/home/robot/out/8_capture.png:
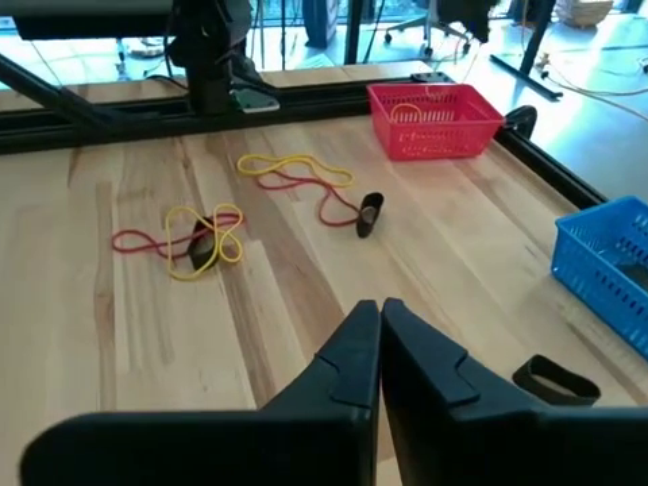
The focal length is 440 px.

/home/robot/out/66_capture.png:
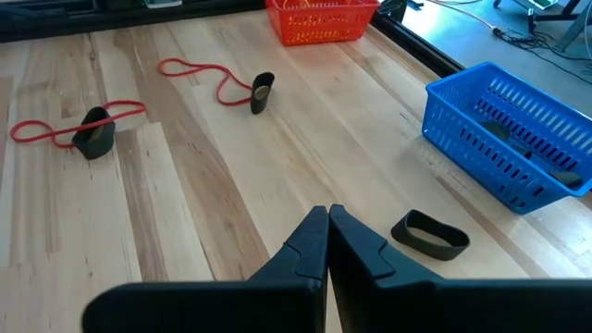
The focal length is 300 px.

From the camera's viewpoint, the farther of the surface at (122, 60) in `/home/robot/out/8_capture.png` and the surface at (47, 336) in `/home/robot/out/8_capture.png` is the surface at (122, 60) in `/home/robot/out/8_capture.png`.
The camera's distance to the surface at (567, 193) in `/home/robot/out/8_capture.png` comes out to 506 millimetres.
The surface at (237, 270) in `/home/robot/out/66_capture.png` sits 219 millimetres from the camera.
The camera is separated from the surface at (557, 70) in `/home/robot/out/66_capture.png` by 2195 millimetres.
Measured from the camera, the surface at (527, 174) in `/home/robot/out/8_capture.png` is 541 millimetres away.
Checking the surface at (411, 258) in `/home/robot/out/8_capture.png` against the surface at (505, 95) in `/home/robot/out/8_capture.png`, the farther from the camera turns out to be the surface at (505, 95) in `/home/robot/out/8_capture.png`.
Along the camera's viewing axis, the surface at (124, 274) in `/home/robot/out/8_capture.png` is 384 millimetres out.
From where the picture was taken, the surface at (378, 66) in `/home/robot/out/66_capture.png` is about 420 millimetres away.
